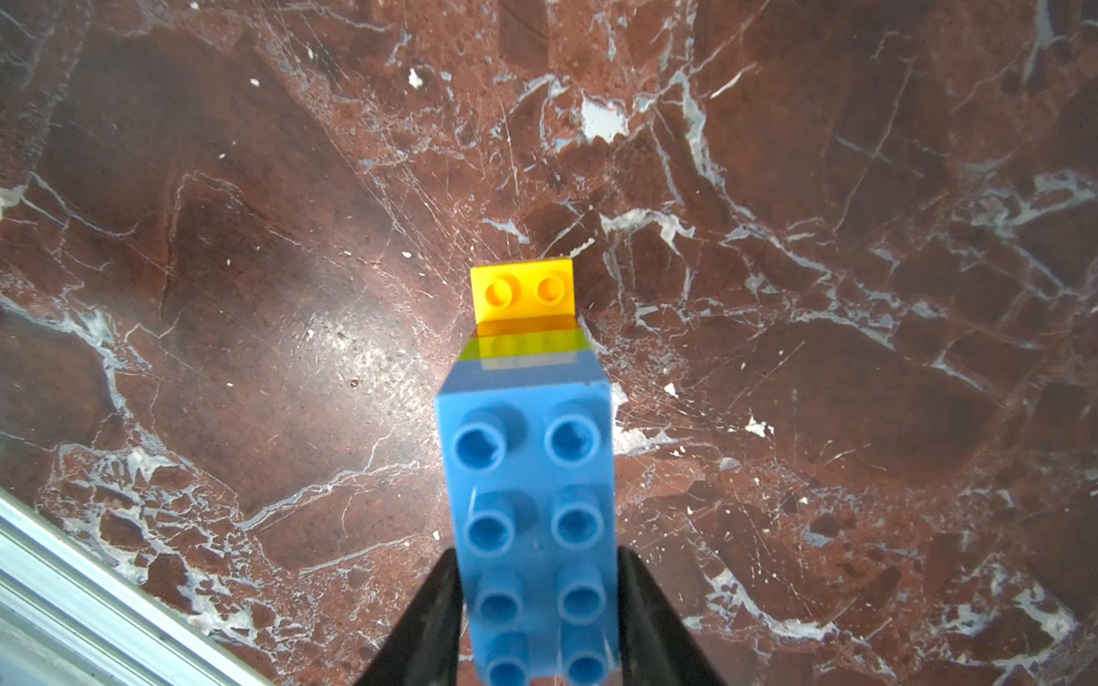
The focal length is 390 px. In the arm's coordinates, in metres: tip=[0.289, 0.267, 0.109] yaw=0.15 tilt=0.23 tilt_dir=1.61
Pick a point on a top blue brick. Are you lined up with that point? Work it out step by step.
Top blue brick: at (524, 420)
Going straight down, the gripper lands at: (539, 565)
Error right in the picture ≈ -0.003 m
Error up in the picture ≈ 0.043 m
Picture right, in the arm's axes = (cos(yaw), sin(yaw)) = (cos(0.15), sin(0.15)) = (0.989, 0.149)
Picture up, in the arm's axes = (-sin(yaw), cos(yaw)) = (-0.149, 0.989)
Move = error right × picture right + error up × picture up = -0.003 × (0.989, 0.149) + 0.043 × (-0.149, 0.989) = (-0.009, 0.042) m
New position = tip + move = (0.289, 0.267) + (-0.009, 0.042) = (0.280, 0.309) m
Distance to move = √((-0.009)² + 0.042²) = 0.043 m
Lined up (within 0.02 m)? 0.043 ≥ 0.02, so no
